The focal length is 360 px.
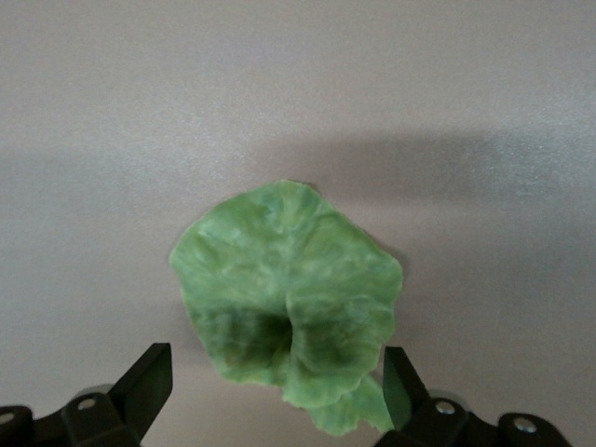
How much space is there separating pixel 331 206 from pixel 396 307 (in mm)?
62

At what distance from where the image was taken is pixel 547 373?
0.187 metres

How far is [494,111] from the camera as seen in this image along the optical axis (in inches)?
6.50

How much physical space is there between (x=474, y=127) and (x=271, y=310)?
0.432 feet

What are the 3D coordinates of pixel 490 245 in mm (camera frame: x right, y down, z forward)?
(93, 9, 176)

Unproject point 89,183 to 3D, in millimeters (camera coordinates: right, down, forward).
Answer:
(-107, -22, 181)

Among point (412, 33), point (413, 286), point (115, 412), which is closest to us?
point (115, 412)

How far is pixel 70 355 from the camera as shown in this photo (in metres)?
0.199

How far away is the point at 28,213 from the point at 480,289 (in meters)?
0.235

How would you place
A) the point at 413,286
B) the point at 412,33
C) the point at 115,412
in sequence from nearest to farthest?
the point at 115,412
the point at 412,33
the point at 413,286

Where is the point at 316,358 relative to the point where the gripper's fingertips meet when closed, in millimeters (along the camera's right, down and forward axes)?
(18, 2, 12)

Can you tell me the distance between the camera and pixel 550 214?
172 mm

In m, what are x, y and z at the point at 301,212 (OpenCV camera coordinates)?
(0.000, -0.007, 0.176)

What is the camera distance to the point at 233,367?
0.185 meters

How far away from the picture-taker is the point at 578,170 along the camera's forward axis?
0.168 metres

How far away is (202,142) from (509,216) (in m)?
0.153

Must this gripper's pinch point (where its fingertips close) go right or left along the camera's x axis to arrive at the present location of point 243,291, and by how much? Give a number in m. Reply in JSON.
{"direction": "left", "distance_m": 0.019}

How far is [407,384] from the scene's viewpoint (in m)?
0.119

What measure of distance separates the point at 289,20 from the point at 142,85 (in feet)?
0.249

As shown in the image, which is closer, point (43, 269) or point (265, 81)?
point (265, 81)

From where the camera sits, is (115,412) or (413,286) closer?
(115,412)

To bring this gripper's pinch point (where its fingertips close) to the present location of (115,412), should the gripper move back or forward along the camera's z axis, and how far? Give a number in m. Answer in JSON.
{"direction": "back", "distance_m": 0.063}

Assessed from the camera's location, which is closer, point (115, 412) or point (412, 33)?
point (115, 412)

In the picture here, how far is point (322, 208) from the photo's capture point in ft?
0.579

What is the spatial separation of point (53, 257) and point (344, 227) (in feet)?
0.503

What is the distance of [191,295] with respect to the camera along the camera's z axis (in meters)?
0.188

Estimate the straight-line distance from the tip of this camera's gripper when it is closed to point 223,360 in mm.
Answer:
38
